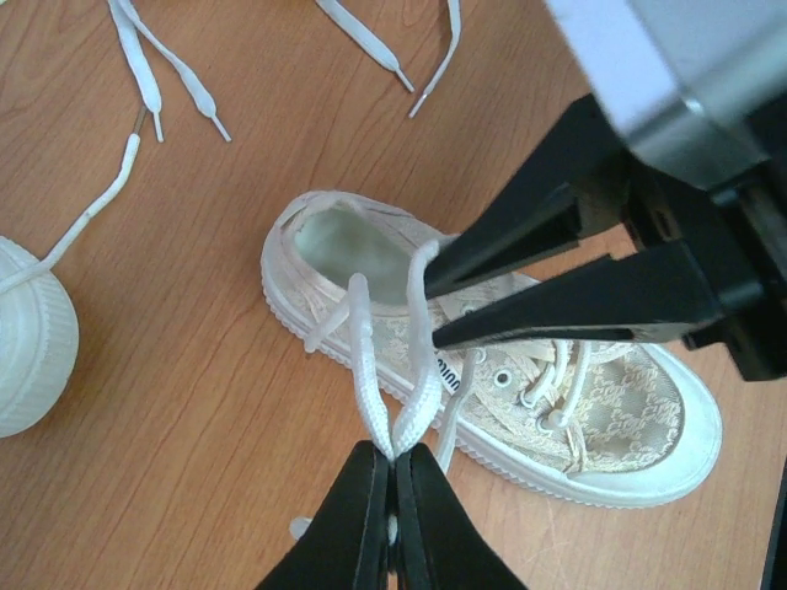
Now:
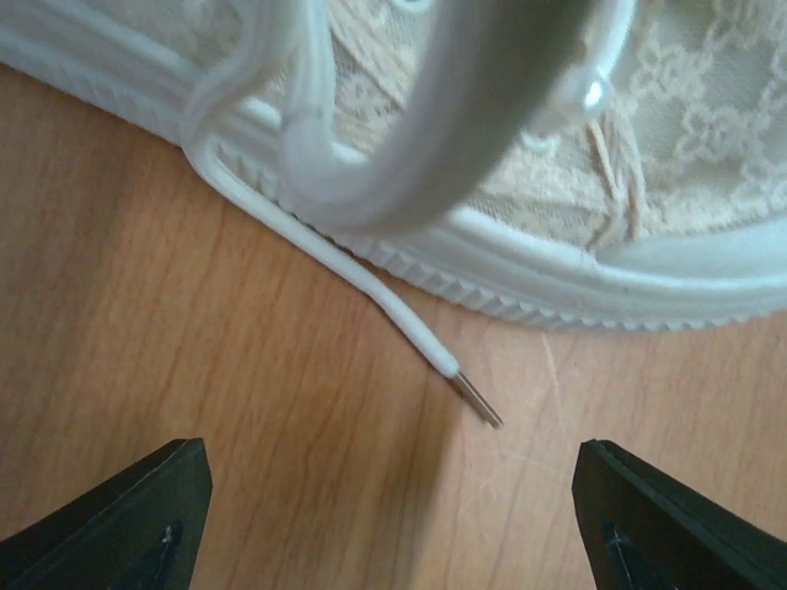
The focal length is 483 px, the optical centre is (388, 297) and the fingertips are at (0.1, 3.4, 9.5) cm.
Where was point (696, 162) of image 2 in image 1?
[615, 436]
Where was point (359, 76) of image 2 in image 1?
[481, 405]
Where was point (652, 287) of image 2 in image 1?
[590, 491]
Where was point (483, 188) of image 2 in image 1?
[521, 445]
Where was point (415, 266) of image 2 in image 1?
[490, 463]
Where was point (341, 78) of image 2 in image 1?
[474, 406]
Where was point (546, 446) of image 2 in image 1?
[546, 558]
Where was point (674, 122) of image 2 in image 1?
[608, 415]
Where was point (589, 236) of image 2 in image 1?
[564, 467]
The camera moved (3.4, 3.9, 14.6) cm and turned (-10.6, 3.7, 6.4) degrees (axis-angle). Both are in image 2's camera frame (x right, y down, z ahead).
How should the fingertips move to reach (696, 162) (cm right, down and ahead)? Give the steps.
In image 1: (615, 436)
Lens distortion: small
Without the rotation = (615, 436) rotated by (10.6, -3.7, -6.4) degrees = (580, 318)
Disparity in y = 318 - 162 = 156 px
Pixels from centre = 318 - 297 = 21 px
Depth = (focal length * move down - pixels from centre * move ahead) / disparity = (483 * 3.9 - 21 * 14.6) / 156 = (1883.7 - 306.6) / 156 = 1577.1 / 156 = 10.1 cm
Right of the camera = (x - centre x) * depth / focal length = (696 - 388) * 10.1 / 483 = 6.4 cm
Down from the camera = (y - centre y) * depth / focal length = (162 - 297) * 10.1 / 483 = -2.8 cm
Offset = (right, down, depth) - fingertips = (6.4, -2.8, 10.1) - (0.1, 3.4, 9.5) = (6.3, -6.2, 0.6) cm
Between the fingers? no
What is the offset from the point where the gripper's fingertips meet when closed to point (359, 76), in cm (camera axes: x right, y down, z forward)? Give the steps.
In image 1: (481, 405)
Lens distortion: small
Without the rotation = (481, 405) rotated by (10.6, -3.7, -6.4) degrees = (453, 305)
Disparity in y = 305 - 76 = 229 px
Pixels from centre = 305 - 297 = 8 px
Depth = (focal length * move down - pixels from centre * move ahead) / disparity = (483 * 3.9 - 8 * 14.6) / 229 = (1883.7 - 116.8) / 229 = 1766.9 / 229 = 7.7 cm
Right of the camera = (x - centre x) * depth / focal length = (359 - 388) * 7.7 / 483 = -0.5 cm
Down from the camera = (y - centre y) * depth / focal length = (76 - 297) * 7.7 / 483 = -3.5 cm
Offset = (right, down, depth) - fingertips = (-0.5, -3.5, 7.7) - (0.1, 3.4, 9.5) = (-0.6, -6.9, -1.8) cm
Between the fingers? no
